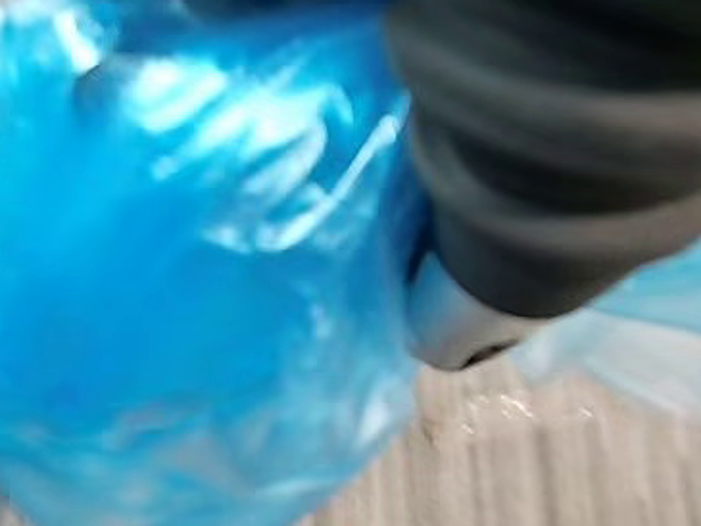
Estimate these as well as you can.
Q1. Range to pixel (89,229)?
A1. 7.5 centimetres.

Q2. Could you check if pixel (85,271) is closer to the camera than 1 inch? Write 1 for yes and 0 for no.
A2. 0

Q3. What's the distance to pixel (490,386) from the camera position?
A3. 81.4 centimetres.

